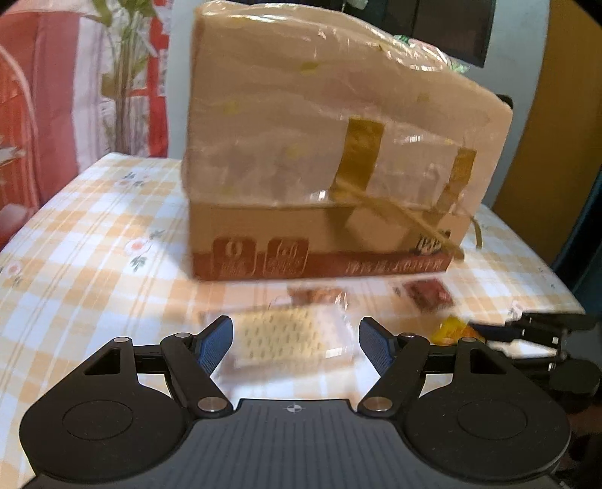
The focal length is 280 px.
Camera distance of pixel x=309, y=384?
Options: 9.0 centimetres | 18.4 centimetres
18.4 centimetres
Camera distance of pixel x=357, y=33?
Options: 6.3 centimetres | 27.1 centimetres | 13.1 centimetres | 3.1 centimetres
13.1 centimetres
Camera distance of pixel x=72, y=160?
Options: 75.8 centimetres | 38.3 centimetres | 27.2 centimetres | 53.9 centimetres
38.3 centimetres
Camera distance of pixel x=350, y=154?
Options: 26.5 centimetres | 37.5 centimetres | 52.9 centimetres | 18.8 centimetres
18.8 centimetres
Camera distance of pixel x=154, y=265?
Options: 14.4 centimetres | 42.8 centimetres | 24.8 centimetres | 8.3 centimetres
24.8 centimetres
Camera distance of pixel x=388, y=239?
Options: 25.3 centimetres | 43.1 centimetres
25.3 centimetres
